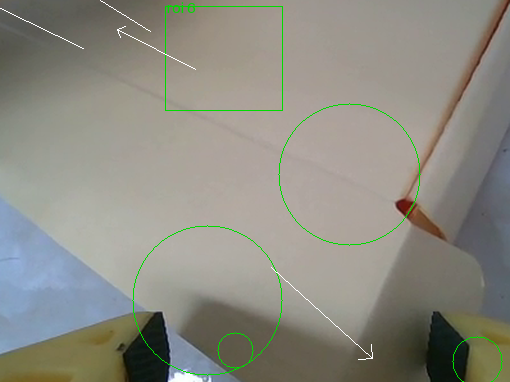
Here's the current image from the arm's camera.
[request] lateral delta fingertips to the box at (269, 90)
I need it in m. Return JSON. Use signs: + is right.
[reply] {"right_m": -0.006}
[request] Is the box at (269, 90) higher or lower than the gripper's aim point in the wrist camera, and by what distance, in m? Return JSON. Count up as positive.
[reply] {"up_m": 0.039}
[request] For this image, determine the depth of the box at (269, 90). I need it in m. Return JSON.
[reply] {"estimate_m": 0.101}
